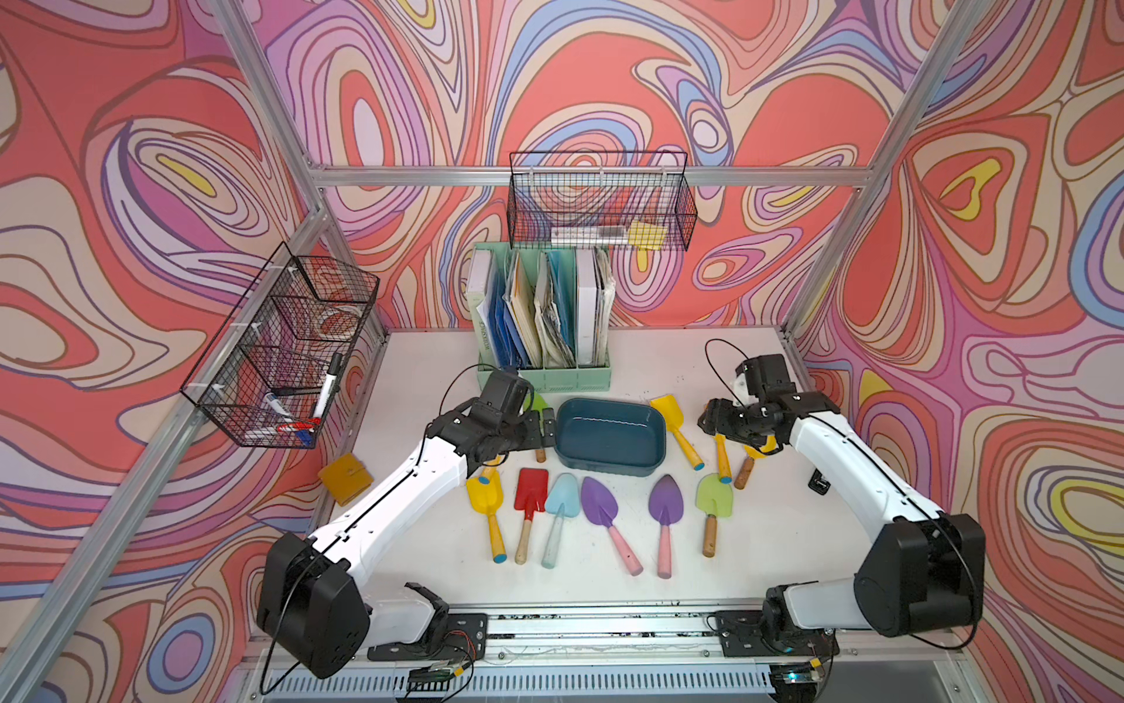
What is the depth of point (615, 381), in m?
1.118
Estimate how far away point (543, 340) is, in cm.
103.0
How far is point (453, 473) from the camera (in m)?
0.527
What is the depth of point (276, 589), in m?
0.413
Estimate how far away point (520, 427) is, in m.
0.685
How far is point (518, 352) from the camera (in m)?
1.027
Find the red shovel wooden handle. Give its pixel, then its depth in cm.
(530, 484), 92.8 cm
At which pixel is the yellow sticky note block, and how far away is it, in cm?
(347, 477), 94.0 cm
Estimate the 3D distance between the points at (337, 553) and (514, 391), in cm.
29.6
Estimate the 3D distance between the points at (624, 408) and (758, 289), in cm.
54.3
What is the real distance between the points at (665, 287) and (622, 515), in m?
0.618
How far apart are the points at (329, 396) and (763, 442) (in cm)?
75.0
